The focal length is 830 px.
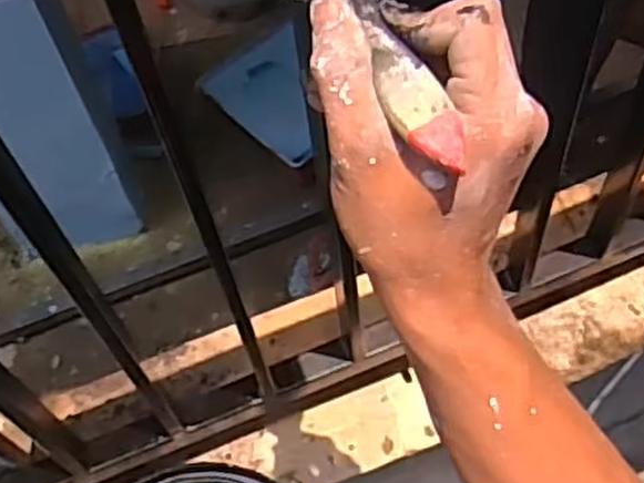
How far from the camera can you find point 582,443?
1.170ft

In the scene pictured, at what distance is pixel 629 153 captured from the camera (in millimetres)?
802

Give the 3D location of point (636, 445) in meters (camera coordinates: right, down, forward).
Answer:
(0.561, 0.360, 1.509)

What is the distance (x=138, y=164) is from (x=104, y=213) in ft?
0.854

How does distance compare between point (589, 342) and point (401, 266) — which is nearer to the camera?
point (401, 266)

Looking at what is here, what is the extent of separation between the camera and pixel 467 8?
300 millimetres

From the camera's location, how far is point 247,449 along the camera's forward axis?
929mm

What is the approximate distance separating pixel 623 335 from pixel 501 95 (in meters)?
0.737

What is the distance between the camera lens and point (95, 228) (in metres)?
1.377

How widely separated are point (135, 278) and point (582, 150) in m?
0.930

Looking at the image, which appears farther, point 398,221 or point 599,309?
point 599,309

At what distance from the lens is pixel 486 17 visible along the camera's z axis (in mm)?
299

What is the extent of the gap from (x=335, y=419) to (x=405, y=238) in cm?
64.3

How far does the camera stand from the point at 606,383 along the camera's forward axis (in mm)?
1299

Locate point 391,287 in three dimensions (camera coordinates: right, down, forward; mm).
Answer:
(28, 18, 335)

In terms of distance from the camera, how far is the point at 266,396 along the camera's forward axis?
84.6 cm

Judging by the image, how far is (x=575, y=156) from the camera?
86.1cm

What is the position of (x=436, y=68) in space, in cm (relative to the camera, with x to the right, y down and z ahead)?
(4.4, -6.7, 31.5)

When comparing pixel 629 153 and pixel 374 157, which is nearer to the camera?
pixel 374 157

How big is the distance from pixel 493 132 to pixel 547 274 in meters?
0.615

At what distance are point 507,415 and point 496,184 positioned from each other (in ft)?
0.321

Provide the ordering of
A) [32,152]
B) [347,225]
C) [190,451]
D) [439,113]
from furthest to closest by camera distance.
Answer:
[32,152]
[190,451]
[347,225]
[439,113]

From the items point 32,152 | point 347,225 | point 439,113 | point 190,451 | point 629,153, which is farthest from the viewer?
point 32,152
